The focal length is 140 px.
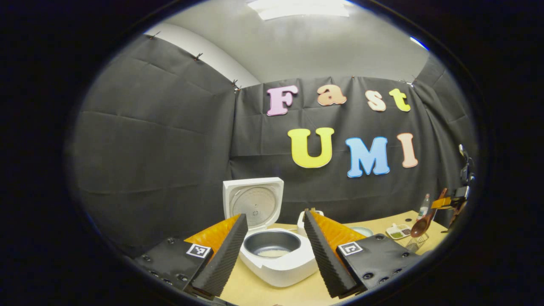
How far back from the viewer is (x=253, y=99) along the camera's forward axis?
128.6 cm

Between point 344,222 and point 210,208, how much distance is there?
3.350 feet

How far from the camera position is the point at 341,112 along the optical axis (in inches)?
36.90

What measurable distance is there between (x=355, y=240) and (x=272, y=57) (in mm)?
3087

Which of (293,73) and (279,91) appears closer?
(279,91)

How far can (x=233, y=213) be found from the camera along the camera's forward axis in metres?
0.451

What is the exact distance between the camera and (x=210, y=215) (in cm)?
88.1

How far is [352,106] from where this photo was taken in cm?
91.0

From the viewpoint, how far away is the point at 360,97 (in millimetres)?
890

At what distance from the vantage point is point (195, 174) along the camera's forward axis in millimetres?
838

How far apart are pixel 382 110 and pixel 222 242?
51.27 inches

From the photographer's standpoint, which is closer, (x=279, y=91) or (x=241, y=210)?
(x=241, y=210)

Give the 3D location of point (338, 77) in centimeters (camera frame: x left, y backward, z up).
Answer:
(-63.3, -99.1, 84.0)

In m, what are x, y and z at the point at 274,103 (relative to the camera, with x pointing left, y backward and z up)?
(-0.021, -1.178, 0.534)

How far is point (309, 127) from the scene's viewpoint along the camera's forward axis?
1010 mm

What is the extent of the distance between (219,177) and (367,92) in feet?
5.112

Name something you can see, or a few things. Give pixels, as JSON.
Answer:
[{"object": "white rice cooker", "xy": [278, 263]}, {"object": "wire chopstick holder", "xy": [416, 243]}]

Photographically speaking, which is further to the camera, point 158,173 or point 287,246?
point 158,173
